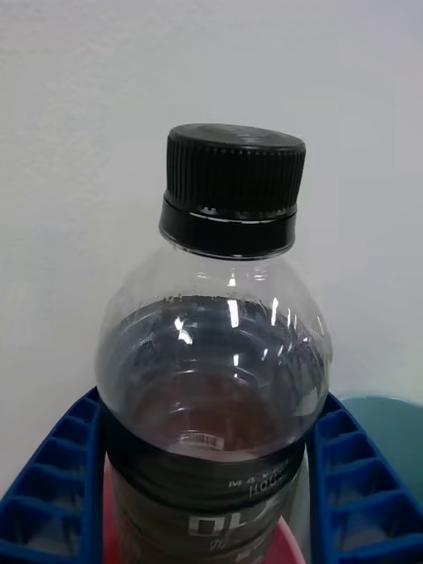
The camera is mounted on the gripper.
Looking through the camera, the surface at (140, 92) is about 19.1 cm away.
From where the picture was taken, the surface at (143, 188) is about 21.0 cm away.
The distance from the surface at (73, 240) to the surface at (401, 21) is 24.0 cm.
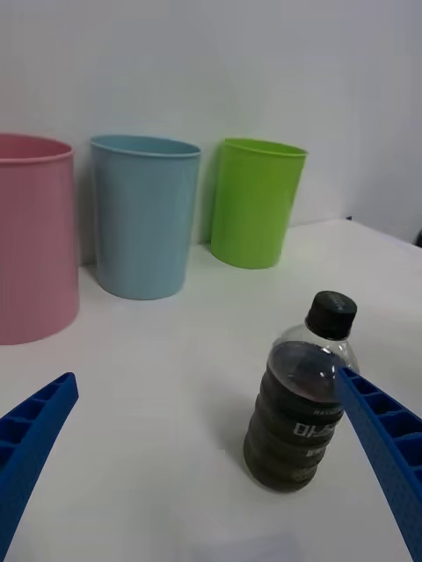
Looking through the camera, the bottle at (298, 404) is about 25.0 cm away.
From where the picture was taken, the surface at (105, 299) is about 53.9 cm away.
The distance from the surface at (105, 299) to the surface at (405, 369) is 44.5 cm.
